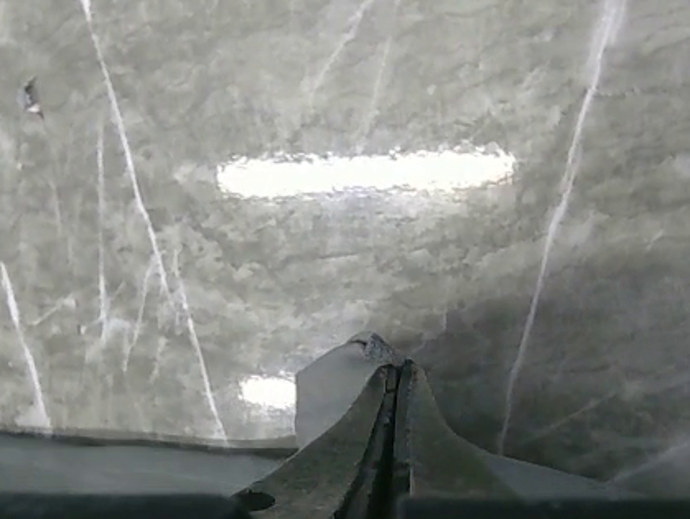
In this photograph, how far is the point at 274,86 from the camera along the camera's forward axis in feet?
0.86

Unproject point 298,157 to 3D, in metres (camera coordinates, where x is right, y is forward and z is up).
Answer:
(-0.017, 0.262, 0.040)

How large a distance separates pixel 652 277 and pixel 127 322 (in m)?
0.23

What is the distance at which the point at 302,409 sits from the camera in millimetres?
282

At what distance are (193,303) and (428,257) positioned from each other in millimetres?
114

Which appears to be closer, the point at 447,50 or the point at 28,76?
the point at 447,50

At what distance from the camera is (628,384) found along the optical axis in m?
0.22

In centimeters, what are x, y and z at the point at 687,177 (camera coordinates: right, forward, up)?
(11.1, 20.1, 2.7)

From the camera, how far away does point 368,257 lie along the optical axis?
0.26 metres

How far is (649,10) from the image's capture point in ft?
0.65

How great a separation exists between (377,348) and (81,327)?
0.516 ft

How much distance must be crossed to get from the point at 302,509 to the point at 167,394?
0.848 feet

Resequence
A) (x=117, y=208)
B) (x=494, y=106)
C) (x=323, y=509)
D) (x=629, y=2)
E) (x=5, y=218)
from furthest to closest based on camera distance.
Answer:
1. (x=5, y=218)
2. (x=117, y=208)
3. (x=494, y=106)
4. (x=629, y=2)
5. (x=323, y=509)

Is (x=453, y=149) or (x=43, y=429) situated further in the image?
(x=43, y=429)

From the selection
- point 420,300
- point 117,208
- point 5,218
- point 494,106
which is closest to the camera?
point 494,106

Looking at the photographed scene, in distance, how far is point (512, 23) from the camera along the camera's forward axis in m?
0.22

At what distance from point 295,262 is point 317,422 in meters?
0.07

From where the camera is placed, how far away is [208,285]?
0.960 ft

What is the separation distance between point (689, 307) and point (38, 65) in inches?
11.45

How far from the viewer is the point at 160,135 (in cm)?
28.9

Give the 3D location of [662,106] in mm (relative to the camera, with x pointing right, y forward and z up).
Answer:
(102, 201, 50)

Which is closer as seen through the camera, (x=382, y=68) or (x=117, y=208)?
(x=382, y=68)

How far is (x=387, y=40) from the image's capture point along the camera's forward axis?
0.780 ft
